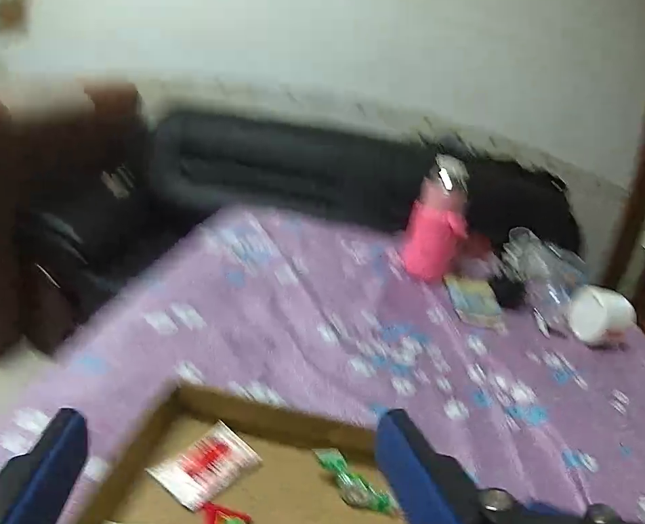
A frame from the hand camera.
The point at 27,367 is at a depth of 1.19 meters.
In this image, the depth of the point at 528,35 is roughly 1.47 meters.
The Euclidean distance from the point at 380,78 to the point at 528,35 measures 0.73 meters.
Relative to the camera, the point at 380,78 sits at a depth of 1.62 meters.
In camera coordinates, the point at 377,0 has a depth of 1.49 meters.
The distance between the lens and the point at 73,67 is 1.66 meters.
